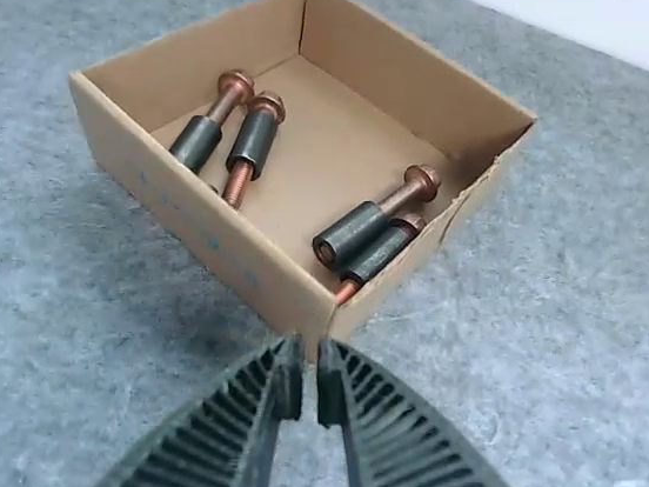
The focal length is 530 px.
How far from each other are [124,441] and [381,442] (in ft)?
0.439

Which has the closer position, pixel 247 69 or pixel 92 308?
pixel 92 308

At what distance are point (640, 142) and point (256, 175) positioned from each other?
9.67 inches

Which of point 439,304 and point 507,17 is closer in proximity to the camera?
point 439,304

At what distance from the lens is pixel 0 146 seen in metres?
0.262

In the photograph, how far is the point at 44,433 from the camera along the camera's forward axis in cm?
18.9

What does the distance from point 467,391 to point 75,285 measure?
6.61 inches

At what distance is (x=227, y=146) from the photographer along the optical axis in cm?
27.8

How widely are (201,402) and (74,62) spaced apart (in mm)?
270

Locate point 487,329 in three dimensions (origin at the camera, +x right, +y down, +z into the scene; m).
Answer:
(0.074, 0.039, 0.237)

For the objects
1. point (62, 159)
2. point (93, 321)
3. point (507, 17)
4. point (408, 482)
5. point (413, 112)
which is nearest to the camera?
point (408, 482)

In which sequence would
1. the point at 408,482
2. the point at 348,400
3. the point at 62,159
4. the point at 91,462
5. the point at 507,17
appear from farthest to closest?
1. the point at 507,17
2. the point at 62,159
3. the point at 91,462
4. the point at 348,400
5. the point at 408,482

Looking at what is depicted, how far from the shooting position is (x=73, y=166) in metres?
0.260

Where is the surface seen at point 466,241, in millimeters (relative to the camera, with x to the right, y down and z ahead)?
(72, -1, 266)

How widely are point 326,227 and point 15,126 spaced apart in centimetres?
16.2

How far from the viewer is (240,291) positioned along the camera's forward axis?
224mm

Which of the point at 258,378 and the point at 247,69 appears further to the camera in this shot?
the point at 247,69

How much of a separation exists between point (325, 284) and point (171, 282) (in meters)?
0.066

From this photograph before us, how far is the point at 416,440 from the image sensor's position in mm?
90

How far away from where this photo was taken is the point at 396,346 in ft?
0.743

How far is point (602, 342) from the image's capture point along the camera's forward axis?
24.1cm

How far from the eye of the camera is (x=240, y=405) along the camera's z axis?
0.104 metres

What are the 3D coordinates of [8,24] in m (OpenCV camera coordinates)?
(-0.183, -0.127, 0.316)
